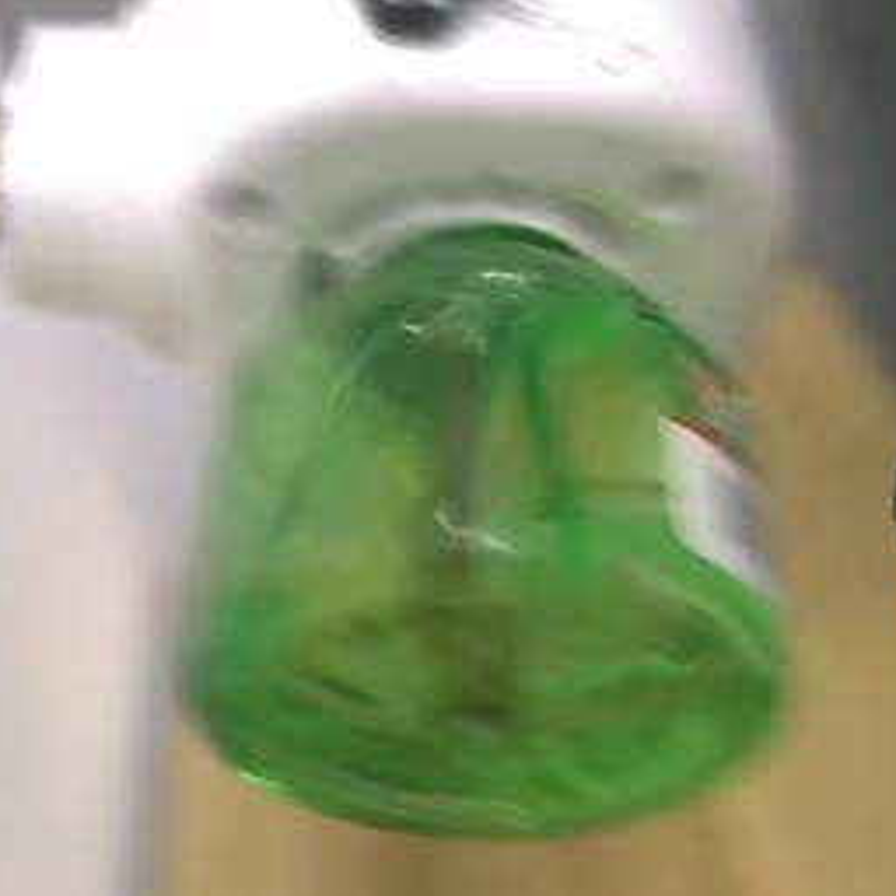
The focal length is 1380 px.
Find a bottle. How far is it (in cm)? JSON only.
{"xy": [477, 540], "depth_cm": 9.4}
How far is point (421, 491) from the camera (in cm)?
9.7
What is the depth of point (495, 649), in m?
0.09
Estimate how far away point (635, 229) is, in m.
0.11
